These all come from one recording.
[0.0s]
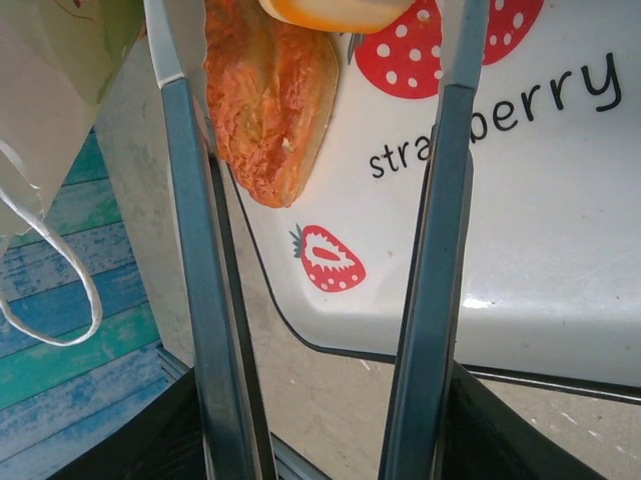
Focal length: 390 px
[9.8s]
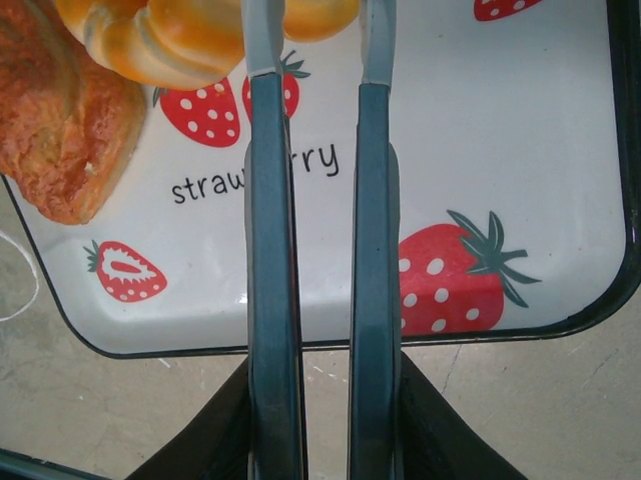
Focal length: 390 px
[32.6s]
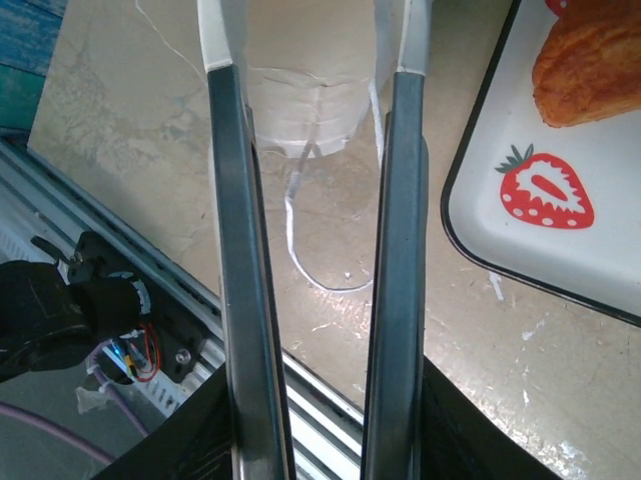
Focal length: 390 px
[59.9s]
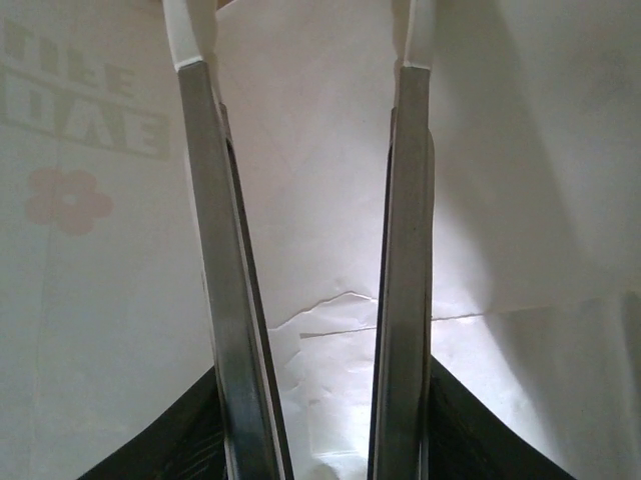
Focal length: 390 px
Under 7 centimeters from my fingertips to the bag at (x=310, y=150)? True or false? False.
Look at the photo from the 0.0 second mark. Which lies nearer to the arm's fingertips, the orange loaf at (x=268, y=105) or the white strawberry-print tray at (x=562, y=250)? The white strawberry-print tray.
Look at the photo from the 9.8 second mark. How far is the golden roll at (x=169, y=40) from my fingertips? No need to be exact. ~15 centimeters.
